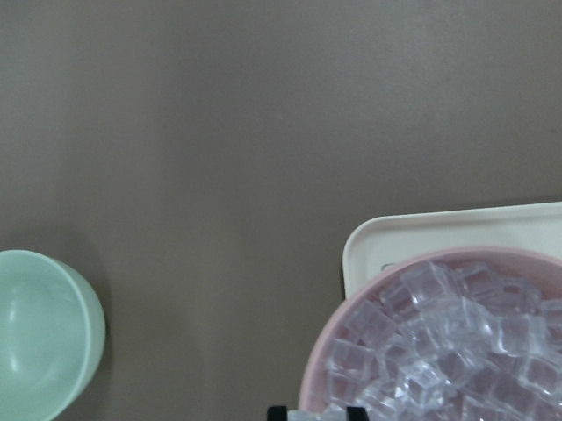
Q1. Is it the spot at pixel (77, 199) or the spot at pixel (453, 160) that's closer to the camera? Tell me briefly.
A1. Closer: the spot at pixel (453, 160)

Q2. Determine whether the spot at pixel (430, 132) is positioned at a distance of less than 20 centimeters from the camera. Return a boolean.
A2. false

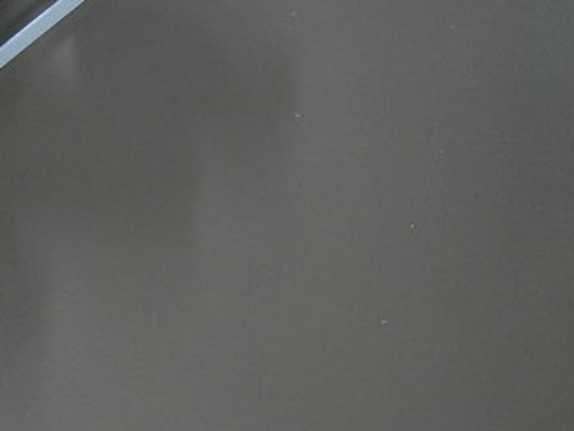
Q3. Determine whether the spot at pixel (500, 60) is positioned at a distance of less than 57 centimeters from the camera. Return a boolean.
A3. true

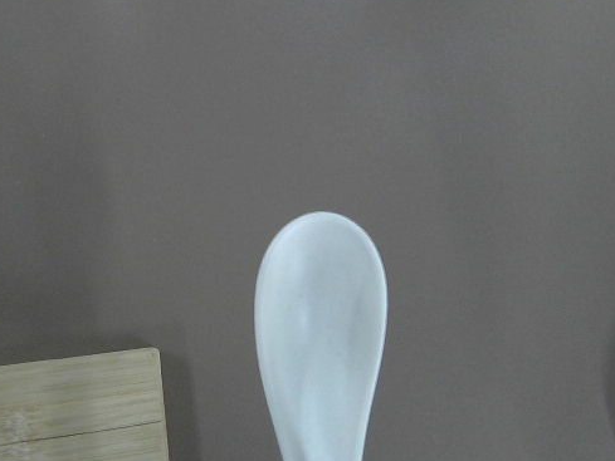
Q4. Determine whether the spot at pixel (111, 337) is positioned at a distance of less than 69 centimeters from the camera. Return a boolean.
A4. true

